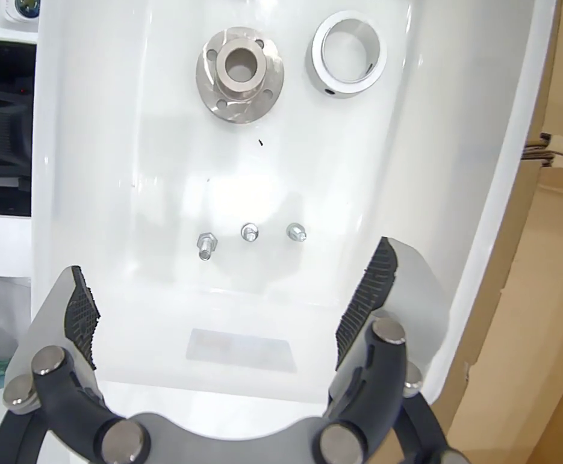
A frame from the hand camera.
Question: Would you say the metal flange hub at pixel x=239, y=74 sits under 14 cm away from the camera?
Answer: no

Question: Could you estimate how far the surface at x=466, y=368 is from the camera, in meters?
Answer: approx. 0.195 m

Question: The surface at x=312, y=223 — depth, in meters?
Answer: approx. 0.221 m

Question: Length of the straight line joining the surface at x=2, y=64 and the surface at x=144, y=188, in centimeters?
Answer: approx. 55.9 cm

